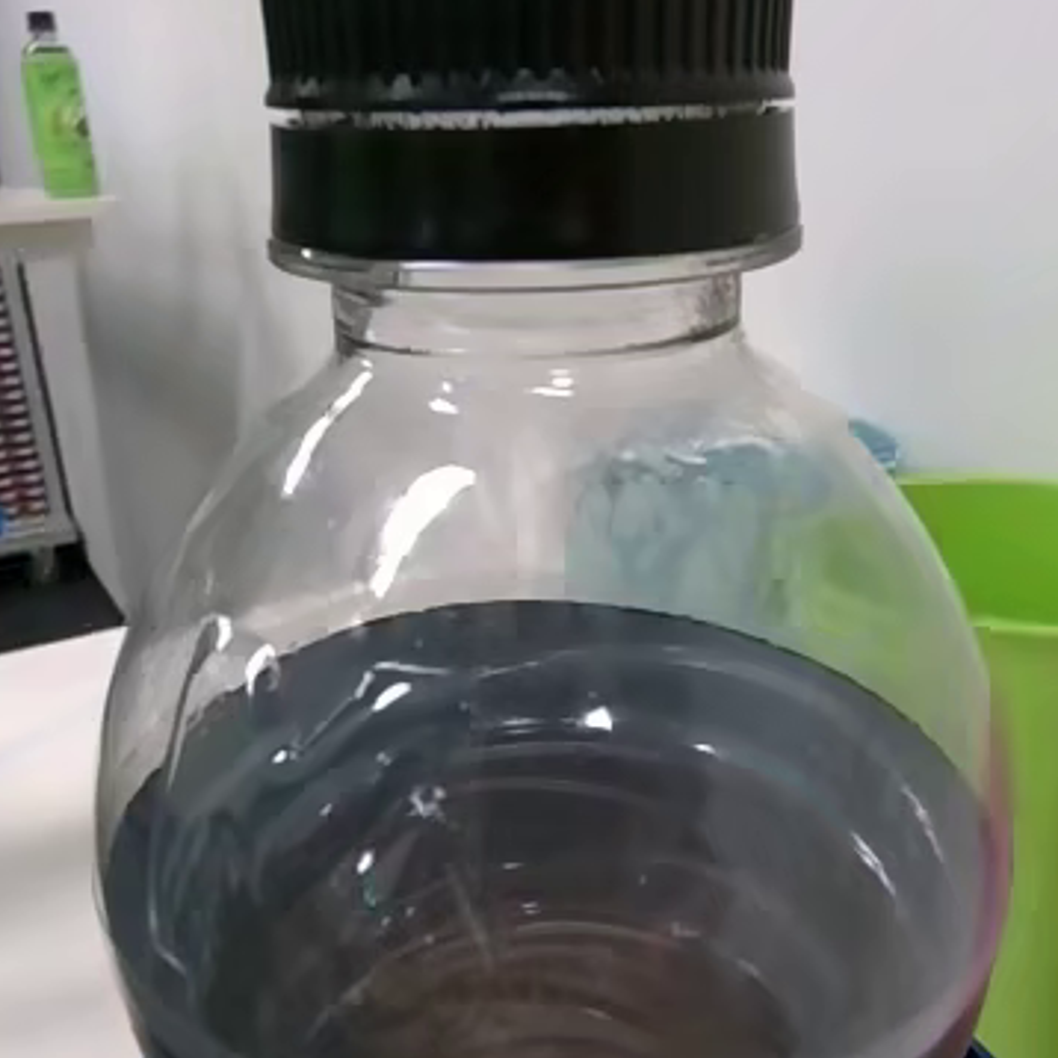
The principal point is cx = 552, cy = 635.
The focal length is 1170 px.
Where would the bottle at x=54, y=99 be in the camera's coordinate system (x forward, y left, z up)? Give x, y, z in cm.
[134.5, 58.2, 62.8]
